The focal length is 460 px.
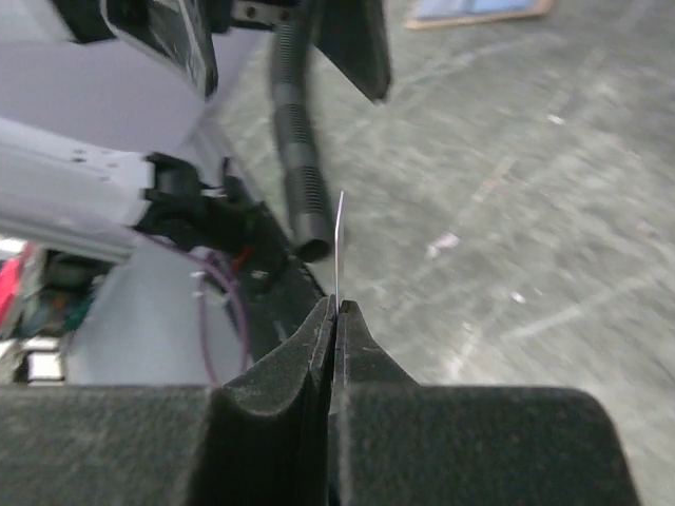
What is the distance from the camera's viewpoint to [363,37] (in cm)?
21.8

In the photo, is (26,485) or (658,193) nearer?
(26,485)

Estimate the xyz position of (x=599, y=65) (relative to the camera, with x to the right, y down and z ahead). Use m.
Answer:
(0.199, -0.142, 0.336)

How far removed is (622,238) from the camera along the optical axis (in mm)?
296

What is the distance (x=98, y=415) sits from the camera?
0.03m

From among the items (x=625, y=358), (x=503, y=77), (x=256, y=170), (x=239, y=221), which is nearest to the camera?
(x=625, y=358)

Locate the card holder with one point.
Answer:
[477,11]

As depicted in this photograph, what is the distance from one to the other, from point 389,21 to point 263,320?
37.2cm

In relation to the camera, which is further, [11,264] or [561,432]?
[11,264]

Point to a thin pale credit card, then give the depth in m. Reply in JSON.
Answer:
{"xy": [338, 244], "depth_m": 0.479}

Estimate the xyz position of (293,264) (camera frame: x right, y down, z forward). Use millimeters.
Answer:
(-49, 12, 521)

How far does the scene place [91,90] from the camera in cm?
69.2

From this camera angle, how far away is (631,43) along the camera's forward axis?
323 millimetres

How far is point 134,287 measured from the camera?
80.2cm

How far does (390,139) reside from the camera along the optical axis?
470 millimetres

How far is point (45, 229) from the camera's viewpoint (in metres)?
0.77

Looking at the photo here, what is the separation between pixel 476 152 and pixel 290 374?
1.158 feet

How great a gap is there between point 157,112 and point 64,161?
361 millimetres

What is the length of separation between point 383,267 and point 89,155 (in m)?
0.30
